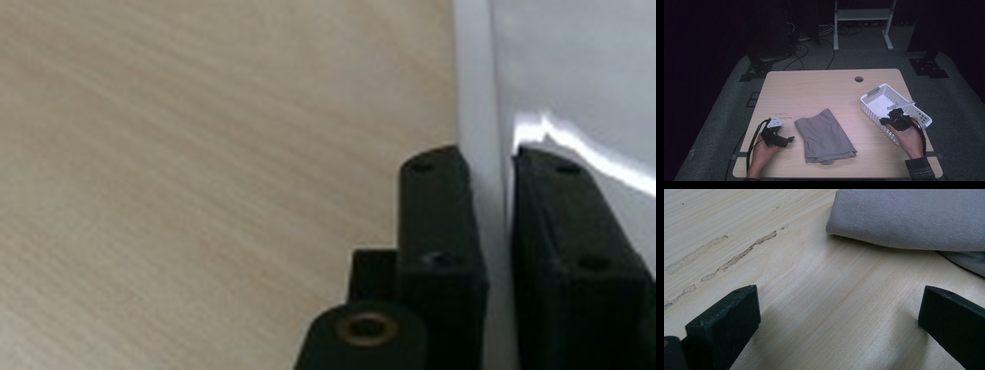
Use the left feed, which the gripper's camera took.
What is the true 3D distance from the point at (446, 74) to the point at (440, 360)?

The actual distance between the point at (446, 74) and the point at (440, 360) is close to 12.2 cm.

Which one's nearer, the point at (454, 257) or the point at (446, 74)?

The point at (454, 257) and the point at (446, 74) differ in depth, and the closer of them is the point at (454, 257).

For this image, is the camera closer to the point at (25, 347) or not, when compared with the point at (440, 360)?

No.

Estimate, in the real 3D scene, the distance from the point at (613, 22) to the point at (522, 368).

The 3D distance between the point at (613, 22) and the point at (522, 368) comes to 12.7 cm.

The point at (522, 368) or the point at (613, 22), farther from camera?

When the point at (522, 368) and the point at (613, 22) are compared by camera distance, the farther is the point at (613, 22).

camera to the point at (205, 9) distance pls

The camera is separated from the point at (205, 9) by 20.4 cm.

